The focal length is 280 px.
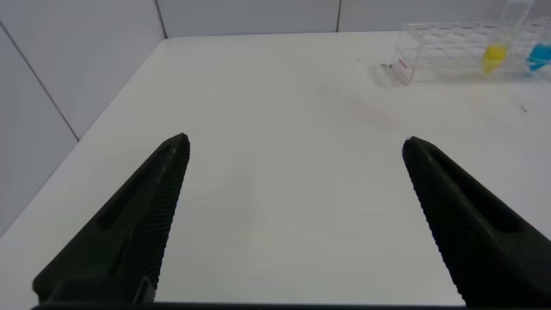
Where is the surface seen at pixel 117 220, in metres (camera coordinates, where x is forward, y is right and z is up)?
(0.073, -0.041, -0.018)

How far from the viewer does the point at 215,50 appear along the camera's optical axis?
0.560 meters

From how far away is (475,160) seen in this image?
315 millimetres

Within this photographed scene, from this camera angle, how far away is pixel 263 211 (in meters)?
0.274

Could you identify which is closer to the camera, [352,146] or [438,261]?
[438,261]

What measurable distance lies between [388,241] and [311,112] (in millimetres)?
208

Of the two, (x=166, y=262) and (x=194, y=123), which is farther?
(x=194, y=123)

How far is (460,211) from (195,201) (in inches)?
9.68

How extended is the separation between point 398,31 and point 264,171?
52.7cm

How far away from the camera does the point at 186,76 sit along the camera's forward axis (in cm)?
48.6

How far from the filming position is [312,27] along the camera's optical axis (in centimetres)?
62.4

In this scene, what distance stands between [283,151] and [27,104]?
28.0cm

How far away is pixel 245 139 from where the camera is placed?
0.355 m

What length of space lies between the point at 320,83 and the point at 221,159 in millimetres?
224

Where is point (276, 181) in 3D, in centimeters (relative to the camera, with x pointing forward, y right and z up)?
(30.2, 0.7, -3.0)

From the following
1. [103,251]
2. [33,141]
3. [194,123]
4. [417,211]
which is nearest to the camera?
[103,251]

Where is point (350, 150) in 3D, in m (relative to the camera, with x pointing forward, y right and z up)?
(0.334, 0.097, 0.004)

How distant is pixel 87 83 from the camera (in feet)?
1.243

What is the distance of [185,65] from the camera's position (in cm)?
51.5

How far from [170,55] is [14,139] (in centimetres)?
33.3

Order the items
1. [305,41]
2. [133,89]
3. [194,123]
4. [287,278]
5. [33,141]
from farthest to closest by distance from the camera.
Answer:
[305,41] > [133,89] > [194,123] > [33,141] > [287,278]

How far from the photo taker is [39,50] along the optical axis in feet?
0.996

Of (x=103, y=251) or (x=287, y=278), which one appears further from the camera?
(x=287, y=278)
